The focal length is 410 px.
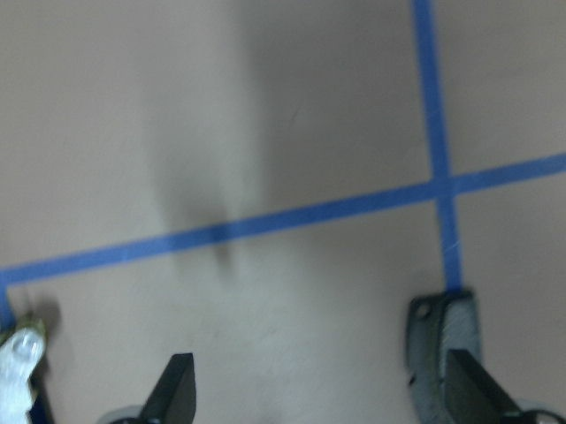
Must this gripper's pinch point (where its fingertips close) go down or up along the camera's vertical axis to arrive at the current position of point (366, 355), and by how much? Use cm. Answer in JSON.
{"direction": "down", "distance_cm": 2.3}

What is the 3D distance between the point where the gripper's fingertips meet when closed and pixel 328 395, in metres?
0.089

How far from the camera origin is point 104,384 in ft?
0.762

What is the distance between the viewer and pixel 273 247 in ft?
0.721

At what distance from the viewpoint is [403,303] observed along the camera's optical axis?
226mm

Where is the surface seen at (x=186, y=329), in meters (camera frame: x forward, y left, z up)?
(0.227, 0.055, -0.064)

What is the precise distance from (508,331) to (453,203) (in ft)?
0.270

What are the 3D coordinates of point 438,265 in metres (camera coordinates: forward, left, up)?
(0.223, -0.083, -0.028)

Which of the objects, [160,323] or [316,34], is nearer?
[316,34]

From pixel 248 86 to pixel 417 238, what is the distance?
0.393ft

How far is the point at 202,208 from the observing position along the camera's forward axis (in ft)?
0.708

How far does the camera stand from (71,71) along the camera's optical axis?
0.203 metres

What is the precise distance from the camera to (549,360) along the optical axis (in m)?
0.235

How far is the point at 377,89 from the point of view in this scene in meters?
0.208

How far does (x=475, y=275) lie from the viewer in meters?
0.225

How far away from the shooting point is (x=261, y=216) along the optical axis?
217 mm

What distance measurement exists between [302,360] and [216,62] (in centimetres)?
16.7

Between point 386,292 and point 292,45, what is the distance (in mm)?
139

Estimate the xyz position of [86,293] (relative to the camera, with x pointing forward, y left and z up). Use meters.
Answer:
(0.222, 0.108, -0.043)

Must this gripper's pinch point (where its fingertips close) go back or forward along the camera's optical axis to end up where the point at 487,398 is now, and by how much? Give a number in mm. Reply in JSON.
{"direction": "back", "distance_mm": 46}

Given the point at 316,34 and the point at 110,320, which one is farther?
the point at 110,320

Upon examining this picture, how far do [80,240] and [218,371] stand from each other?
10.4 centimetres

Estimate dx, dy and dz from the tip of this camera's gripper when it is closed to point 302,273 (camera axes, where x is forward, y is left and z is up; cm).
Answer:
(6.2, 0.3, 2.5)

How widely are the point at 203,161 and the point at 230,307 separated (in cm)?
8.1
